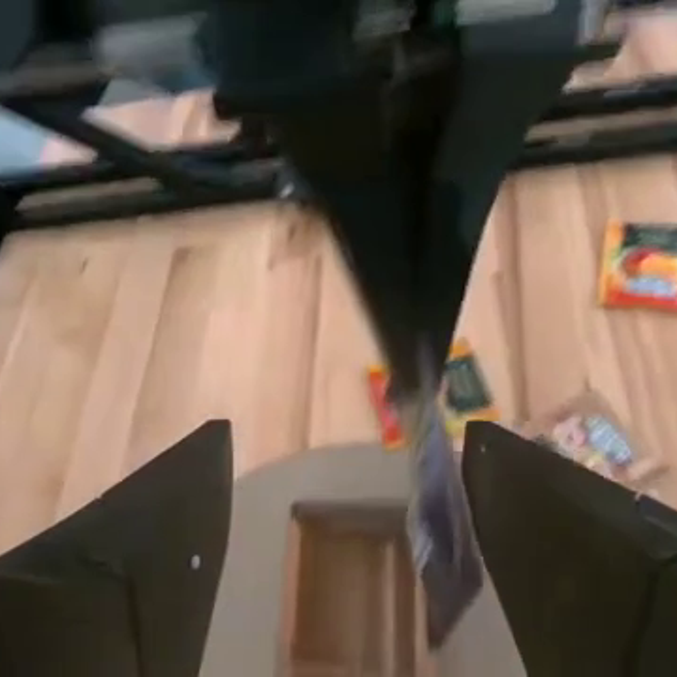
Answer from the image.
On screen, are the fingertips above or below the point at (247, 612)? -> above
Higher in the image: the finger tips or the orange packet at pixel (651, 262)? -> the orange packet at pixel (651, 262)
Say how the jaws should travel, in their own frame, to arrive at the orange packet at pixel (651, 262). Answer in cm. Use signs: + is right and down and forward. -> [24.0, 4.2, 32.7]
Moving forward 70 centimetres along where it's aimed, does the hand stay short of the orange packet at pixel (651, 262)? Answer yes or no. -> no
